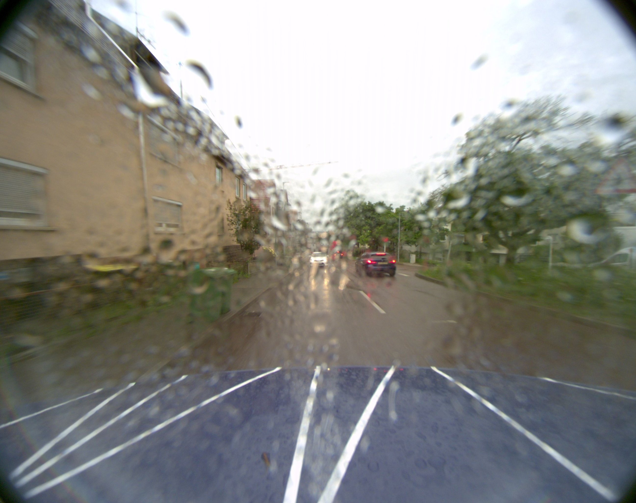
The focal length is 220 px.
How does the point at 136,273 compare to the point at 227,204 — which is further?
the point at 227,204

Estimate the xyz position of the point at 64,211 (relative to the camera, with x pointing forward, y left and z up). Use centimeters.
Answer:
(531, 606, 102)

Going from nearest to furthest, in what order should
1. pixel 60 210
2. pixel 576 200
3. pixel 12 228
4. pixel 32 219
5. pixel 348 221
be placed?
1. pixel 12 228
2. pixel 32 219
3. pixel 60 210
4. pixel 576 200
5. pixel 348 221

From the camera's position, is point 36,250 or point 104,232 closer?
point 36,250

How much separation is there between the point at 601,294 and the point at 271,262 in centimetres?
1642

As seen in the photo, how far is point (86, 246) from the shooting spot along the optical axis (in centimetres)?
580

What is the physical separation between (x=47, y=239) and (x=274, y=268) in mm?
13867

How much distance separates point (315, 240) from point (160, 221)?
7072 cm

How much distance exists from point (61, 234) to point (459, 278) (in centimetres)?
1313

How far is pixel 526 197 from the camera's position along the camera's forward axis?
21.1 ft

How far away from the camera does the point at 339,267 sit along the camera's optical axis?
2043 cm

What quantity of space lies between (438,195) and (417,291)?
5512 mm

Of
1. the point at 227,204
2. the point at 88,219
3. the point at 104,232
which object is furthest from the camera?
the point at 227,204

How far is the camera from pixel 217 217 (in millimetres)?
13619

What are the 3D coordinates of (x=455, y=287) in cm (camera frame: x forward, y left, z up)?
(847, -518, -128)

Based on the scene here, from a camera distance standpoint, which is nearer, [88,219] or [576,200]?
[88,219]

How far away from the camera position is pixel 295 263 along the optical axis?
86.3 ft

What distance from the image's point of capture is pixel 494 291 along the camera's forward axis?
23.7 feet

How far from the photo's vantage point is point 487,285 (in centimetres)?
785

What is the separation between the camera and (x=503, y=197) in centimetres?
764

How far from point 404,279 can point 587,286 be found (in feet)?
22.3

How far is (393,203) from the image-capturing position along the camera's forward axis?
4616 cm

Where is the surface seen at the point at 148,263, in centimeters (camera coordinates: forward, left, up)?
(780, 596, -34)
